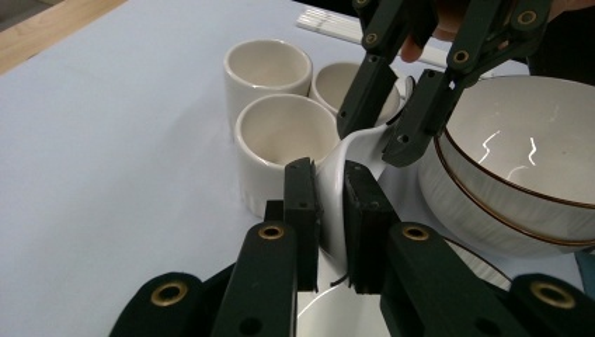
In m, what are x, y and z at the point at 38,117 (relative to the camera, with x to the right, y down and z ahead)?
(-0.212, -0.042, 0.247)

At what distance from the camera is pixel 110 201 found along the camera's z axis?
0.210m

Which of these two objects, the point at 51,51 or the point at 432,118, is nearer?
the point at 432,118

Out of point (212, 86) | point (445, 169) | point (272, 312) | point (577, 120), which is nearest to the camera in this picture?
point (272, 312)

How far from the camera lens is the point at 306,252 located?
2.95 inches

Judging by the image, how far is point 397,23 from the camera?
14.2cm

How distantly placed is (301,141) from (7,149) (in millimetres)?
218

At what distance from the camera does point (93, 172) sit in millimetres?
222

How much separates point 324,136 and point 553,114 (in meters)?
0.162

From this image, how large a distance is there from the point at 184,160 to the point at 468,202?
198 millimetres

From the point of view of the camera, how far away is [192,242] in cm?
20.0

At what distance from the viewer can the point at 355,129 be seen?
144 millimetres

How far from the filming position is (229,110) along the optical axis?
0.755 ft

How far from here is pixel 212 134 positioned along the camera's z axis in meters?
0.258

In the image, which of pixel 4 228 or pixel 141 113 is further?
pixel 141 113

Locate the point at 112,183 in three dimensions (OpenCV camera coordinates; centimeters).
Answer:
(-13.3, 1.0, 21.9)

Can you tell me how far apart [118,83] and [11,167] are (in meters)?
0.109

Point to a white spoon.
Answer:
(358,145)
